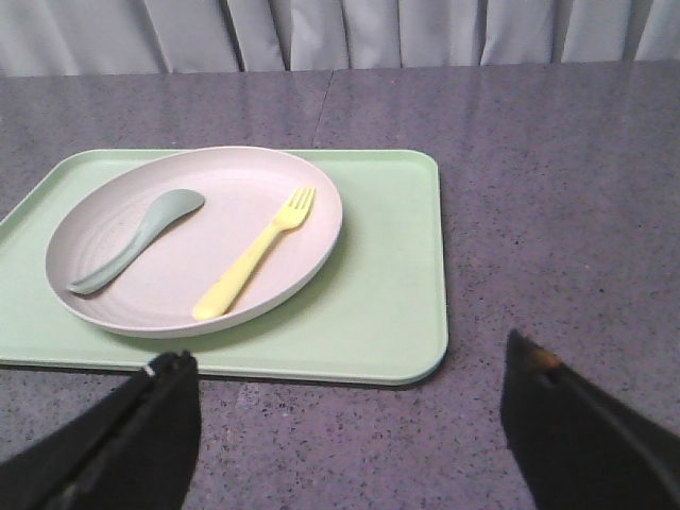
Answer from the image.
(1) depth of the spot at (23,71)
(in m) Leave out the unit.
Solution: 0.778
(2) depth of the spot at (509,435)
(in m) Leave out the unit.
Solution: 0.112
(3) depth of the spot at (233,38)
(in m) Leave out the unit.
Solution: 0.713
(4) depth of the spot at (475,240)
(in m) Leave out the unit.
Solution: 0.415
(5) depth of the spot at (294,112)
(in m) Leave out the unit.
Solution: 0.622
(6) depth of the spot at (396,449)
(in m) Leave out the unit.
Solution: 0.287
